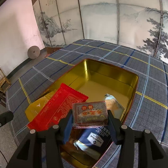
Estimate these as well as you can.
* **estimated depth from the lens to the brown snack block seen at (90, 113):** 10.1 centimetres.
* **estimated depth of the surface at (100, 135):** 10.7 centimetres.
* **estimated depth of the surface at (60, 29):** 120.8 centimetres.
